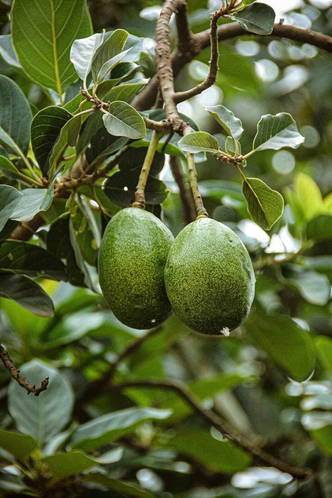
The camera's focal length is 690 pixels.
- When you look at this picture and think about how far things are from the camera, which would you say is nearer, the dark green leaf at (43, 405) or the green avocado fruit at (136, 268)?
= green avocado fruit
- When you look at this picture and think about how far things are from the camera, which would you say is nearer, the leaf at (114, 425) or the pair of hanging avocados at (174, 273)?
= pair of hanging avocados
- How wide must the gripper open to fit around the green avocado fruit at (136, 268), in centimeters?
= 6.3
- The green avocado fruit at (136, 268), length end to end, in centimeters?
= 11.6
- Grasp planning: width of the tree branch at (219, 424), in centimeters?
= 1.3
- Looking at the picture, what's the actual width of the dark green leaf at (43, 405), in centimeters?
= 8.4
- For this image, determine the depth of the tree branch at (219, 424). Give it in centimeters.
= 92.3
